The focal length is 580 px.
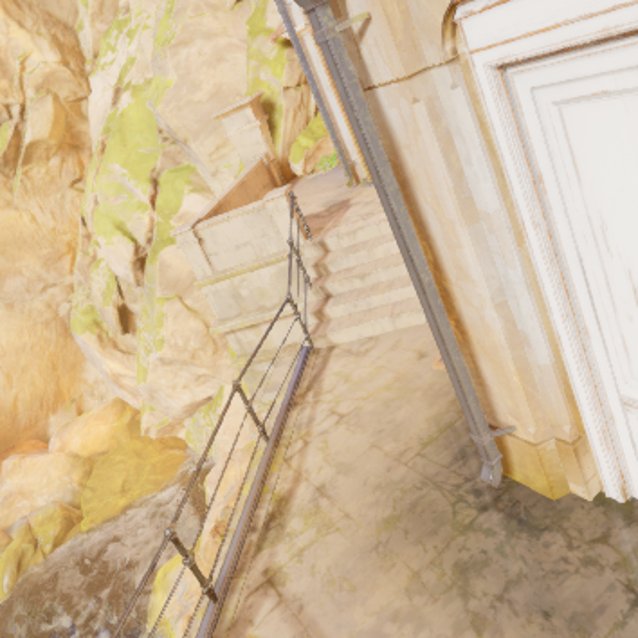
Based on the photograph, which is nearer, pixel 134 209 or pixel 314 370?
pixel 314 370

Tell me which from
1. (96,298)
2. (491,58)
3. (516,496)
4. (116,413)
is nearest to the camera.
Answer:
(491,58)

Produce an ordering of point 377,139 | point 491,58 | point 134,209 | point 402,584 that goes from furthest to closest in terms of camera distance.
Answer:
point 134,209, point 402,584, point 377,139, point 491,58

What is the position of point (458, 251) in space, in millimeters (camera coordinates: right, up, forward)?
(1041, 535, 4509)

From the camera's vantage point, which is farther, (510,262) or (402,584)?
(402,584)

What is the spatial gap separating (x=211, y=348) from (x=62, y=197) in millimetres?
8920

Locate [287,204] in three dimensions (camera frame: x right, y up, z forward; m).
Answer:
(-0.62, 2.13, 10.45)

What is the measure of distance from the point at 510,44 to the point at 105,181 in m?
18.5

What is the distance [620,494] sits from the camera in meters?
5.11

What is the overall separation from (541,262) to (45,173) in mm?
21162

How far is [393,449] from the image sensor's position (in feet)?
22.0

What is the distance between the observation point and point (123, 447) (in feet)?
77.7

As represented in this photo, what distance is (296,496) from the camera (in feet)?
21.8

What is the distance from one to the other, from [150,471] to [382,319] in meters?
16.8

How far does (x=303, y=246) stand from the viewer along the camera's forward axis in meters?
10.7

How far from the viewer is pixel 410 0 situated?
3.66 meters

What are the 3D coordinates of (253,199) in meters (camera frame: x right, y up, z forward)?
(-1.74, 3.12, 14.53)

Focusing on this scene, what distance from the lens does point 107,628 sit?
1851 cm

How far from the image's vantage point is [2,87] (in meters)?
19.2

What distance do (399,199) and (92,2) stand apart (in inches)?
808

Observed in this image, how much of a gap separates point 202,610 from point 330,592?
129 centimetres

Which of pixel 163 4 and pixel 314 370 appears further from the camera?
pixel 163 4

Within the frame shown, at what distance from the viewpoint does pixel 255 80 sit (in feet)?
54.4
